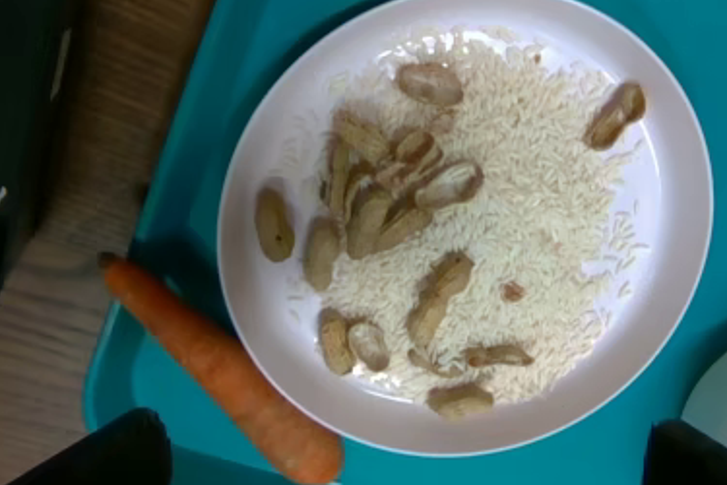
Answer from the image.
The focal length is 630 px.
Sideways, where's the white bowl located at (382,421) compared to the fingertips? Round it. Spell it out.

left by one centimetre

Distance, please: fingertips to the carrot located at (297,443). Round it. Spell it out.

sixteen centimetres

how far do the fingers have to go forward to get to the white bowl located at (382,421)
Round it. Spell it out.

thirteen centimetres

